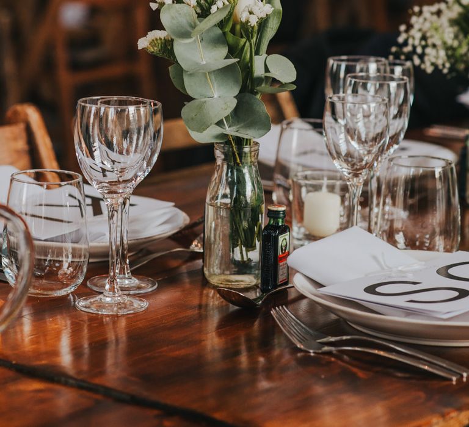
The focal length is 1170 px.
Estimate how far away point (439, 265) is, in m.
1.169
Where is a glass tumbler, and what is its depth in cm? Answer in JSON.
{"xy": [52, 228], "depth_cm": 110.9}
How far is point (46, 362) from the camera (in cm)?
101.5
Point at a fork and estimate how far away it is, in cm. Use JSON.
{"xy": [322, 349], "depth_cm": 104.2}
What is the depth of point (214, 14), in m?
1.111
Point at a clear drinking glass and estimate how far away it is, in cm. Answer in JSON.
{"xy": [113, 175], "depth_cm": 112.7}
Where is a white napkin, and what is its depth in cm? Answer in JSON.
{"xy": [346, 257], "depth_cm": 118.0}
